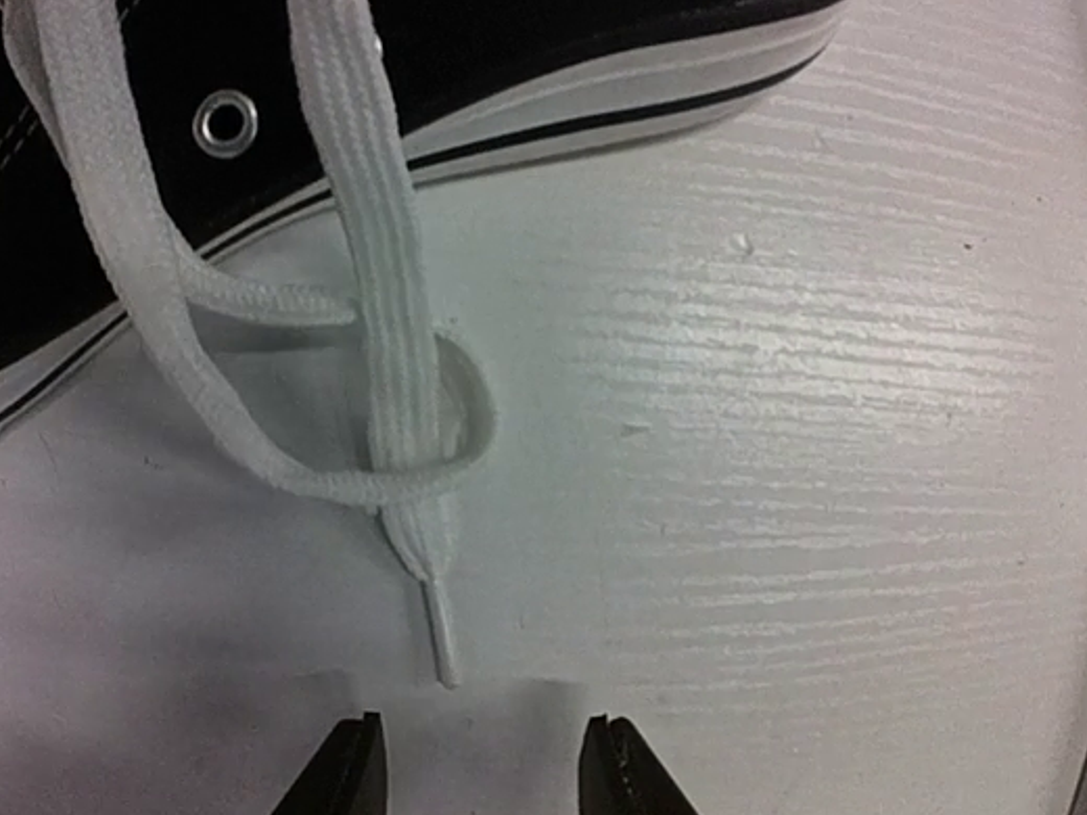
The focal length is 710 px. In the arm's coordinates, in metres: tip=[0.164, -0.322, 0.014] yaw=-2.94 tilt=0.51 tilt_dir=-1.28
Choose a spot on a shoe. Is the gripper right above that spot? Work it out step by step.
Shoe: pixel (490, 30)
Spot straight below the gripper: (500, 704)
Gap right in the picture ≈ 0.001 m
Gap up in the picture ≈ 0.095 m
Picture right, in the arm's axes = (cos(yaw), sin(yaw)) = (cos(-2.94), sin(-2.94)) = (-0.980, -0.200)
Picture up, in the arm's axes = (-sin(yaw), cos(yaw)) = (0.200, -0.980)
Move = gap right * picture right + gap up * picture up = 0.001 * (-0.980, -0.200) + 0.095 * (0.200, -0.980) = (0.018, -0.093) m
New position = tip + move = (0.164, -0.322) + (0.018, -0.093) = (0.182, -0.415) m
Distance to move = sqrt(0.018^2 + (-0.093)^2) = 0.095 m
Lined up (within 0.02 m)? 0.095 >= 0.02, so no
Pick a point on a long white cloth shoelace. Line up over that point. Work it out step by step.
Long white cloth shoelace: pixel (433, 412)
Spot straight below the gripper: (500, 704)
Gap right in the picture ≈ -0.009 m
Gap up in the picture ≈ 0.049 m
Picture right, in the arm's axes = (cos(yaw), sin(yaw)) = (cos(-2.94), sin(-2.94)) = (-0.980, -0.200)
Picture up, in the arm's axes = (-sin(yaw), cos(yaw)) = (0.200, -0.980)
Move = gap right * picture right + gap up * picture up = -0.009 * (-0.980, -0.200) + 0.049 * (0.200, -0.980) = (0.019, -0.046) m
New position = tip + move = (0.164, -0.322) + (0.019, -0.046) = (0.183, -0.368) m
Distance to move = sqrt(0.019^2 + (-0.046)^2) = 0.050 m
Lined up before the move (within 0.02 m)? 0.050 >= 0.02, so no
